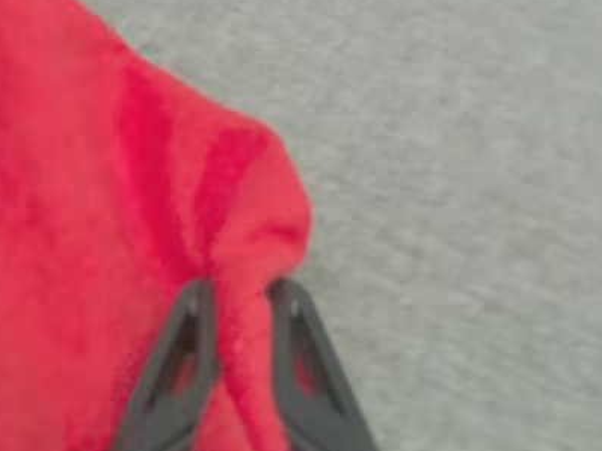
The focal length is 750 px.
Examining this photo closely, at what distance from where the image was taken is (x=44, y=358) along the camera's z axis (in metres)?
0.095

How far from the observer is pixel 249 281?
9.8 cm

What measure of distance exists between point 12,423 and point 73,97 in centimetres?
5.3

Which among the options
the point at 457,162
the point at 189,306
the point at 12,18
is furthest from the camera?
the point at 457,162

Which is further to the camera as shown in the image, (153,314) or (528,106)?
(528,106)

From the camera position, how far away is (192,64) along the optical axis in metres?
0.145

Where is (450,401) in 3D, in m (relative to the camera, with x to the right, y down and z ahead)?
(0.022, 0.027, 0.112)

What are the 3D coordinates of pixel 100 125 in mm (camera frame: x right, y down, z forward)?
(-32, -16, 116)

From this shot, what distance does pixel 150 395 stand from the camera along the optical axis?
0.276ft

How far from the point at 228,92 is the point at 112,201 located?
4.1 cm

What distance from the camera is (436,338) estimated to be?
0.118 m

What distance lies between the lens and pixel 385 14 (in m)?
0.166

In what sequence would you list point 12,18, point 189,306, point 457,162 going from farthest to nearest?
point 457,162
point 12,18
point 189,306

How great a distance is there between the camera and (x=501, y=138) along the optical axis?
5.86 inches

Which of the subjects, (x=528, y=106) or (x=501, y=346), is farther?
(x=528, y=106)

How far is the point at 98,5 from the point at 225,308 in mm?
85

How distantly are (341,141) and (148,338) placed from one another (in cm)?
5.8

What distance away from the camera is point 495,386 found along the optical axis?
11.5 cm

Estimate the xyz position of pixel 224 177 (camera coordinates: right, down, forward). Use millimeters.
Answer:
(-12, -7, 113)

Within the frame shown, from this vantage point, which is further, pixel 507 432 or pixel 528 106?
pixel 528 106

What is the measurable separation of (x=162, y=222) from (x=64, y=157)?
0.059 feet

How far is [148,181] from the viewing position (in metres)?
0.113

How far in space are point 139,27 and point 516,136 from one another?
7.9 cm
